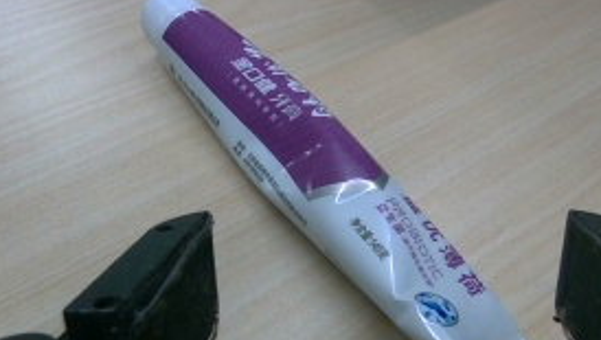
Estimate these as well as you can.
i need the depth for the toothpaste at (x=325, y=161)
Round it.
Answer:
Around 15 centimeters.
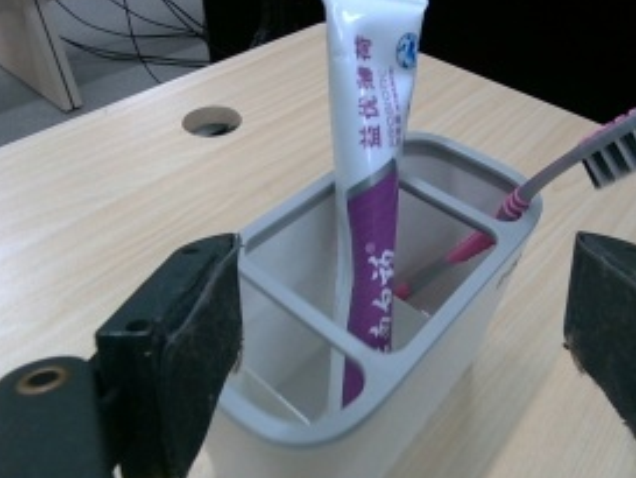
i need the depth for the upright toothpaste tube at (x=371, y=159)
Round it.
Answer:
Around 18 centimeters.
